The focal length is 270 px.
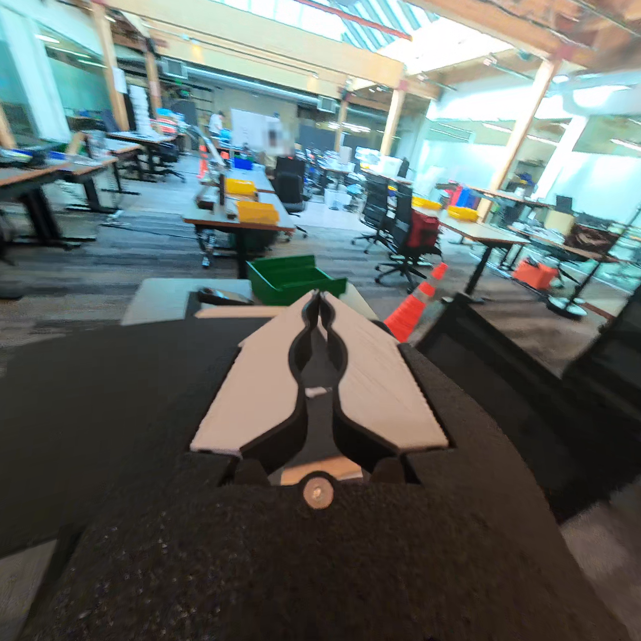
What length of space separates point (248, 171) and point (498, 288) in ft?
12.658

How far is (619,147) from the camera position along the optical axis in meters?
4.259

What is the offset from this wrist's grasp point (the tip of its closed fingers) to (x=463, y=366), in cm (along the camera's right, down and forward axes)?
(34.1, 12.3, 48.8)

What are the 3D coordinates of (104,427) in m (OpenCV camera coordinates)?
(-0.227, 0.113, 0.283)

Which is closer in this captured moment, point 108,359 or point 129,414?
point 129,414

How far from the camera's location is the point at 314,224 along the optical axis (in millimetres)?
4798

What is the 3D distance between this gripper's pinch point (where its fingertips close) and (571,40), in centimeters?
645.0

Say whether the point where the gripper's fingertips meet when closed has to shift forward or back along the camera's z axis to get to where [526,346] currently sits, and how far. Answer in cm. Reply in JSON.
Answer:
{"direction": "forward", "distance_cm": 235.3}

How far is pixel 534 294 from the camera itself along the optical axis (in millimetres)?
3680

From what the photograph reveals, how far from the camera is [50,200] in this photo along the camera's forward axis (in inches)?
141.91

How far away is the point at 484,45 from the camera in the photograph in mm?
4915

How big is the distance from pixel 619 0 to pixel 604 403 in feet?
17.023

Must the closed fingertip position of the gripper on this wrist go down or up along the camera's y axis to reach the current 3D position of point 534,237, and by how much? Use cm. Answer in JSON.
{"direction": "up", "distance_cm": 112.6}

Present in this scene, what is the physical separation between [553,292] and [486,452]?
5.058 metres

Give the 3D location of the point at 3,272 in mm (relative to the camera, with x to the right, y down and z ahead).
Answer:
(-2554, -389, 2167)

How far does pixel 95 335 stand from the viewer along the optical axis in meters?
0.402

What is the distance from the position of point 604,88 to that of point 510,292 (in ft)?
12.437

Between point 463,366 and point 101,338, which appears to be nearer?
point 101,338

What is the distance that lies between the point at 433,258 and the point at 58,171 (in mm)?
4504

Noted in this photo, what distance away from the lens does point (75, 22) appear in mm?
4904

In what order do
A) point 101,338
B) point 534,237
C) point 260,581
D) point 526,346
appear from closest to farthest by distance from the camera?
point 260,581 → point 101,338 → point 526,346 → point 534,237

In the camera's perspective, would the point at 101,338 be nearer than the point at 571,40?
Yes

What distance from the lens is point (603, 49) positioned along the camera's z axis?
396.7 centimetres

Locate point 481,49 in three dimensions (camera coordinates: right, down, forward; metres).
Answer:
(2.986, -5.016, 4.986)

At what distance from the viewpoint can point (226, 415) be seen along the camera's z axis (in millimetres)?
71

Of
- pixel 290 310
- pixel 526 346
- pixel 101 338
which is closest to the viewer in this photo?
pixel 290 310

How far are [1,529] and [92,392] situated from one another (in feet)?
0.444
